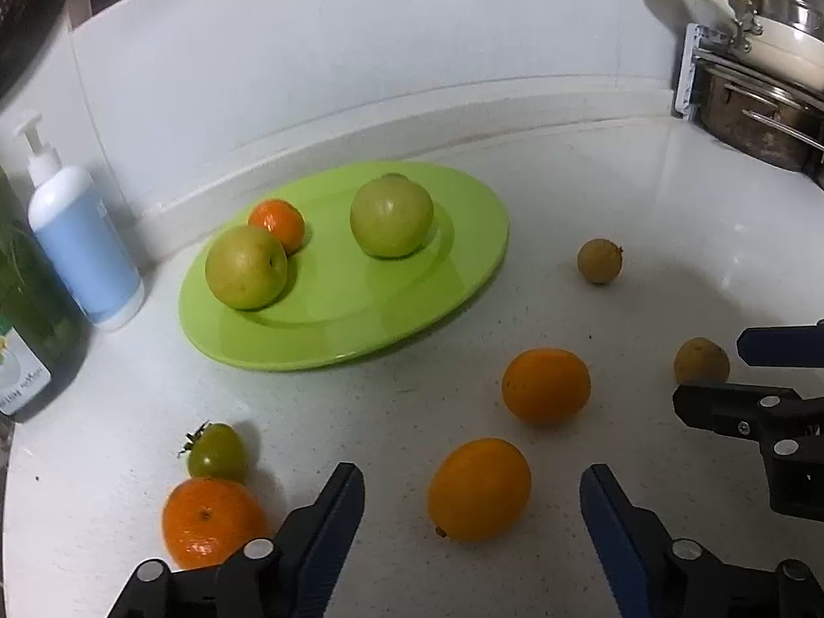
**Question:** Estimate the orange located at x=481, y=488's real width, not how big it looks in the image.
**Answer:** About 3.1 centimetres, judging by the image.

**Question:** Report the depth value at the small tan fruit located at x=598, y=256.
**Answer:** Close to 21.1 centimetres.

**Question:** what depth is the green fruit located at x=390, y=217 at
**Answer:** Its depth is about 21.1 centimetres.

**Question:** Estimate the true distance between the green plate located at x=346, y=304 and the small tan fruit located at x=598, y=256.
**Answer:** Approximately 14.3 centimetres.

